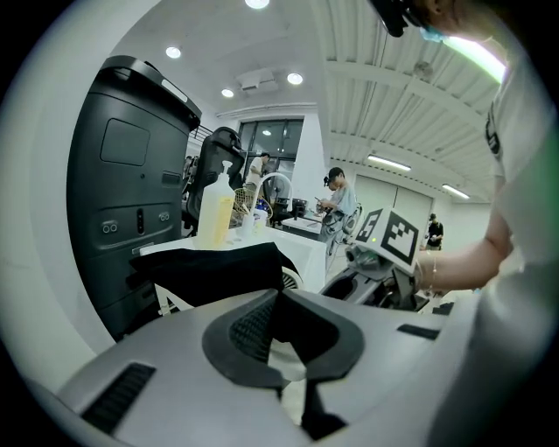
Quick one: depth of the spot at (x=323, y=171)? The spot at (x=323, y=171) sits 4.30 meters from the camera.
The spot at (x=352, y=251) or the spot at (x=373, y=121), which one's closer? In the depth comparison of the spot at (x=373, y=121) and the spot at (x=352, y=251), the closer one is the spot at (x=352, y=251).
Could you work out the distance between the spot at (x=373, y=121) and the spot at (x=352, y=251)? distance from the spot at (x=373, y=121) to the spot at (x=352, y=251) is roughly 3.14 meters
